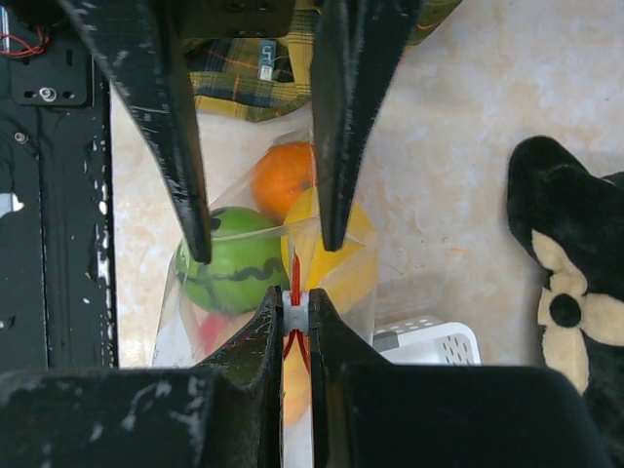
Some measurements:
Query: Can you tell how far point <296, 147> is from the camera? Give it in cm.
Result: 31
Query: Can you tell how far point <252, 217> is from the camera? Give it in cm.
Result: 28
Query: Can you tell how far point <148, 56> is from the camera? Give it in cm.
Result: 8
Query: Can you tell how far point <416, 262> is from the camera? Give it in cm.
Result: 40
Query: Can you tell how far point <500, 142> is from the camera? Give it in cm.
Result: 40
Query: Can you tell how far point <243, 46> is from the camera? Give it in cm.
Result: 37
